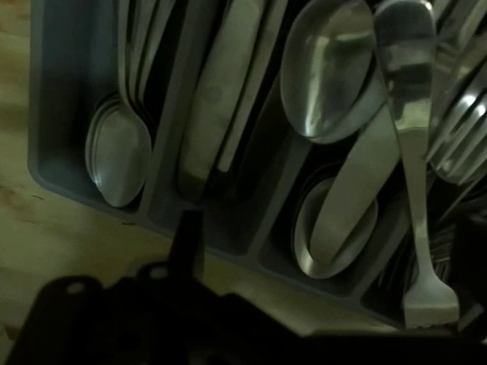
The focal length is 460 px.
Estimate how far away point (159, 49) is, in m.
0.225
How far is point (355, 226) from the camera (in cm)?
24.1
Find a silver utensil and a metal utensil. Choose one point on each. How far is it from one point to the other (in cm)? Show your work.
Silver utensil: at (405, 21), depth ≈ 18.3 cm
Metal utensil: at (329, 42), depth ≈ 19.2 cm
Offset across the image ≈ 2.9 cm
Depth offset = 19.2 − 18.3 = 0.9 cm
Distance = √(offset across the image² + depth offset²) = √(2.9² + 0.9²) = 3.0 cm
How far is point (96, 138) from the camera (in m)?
0.248
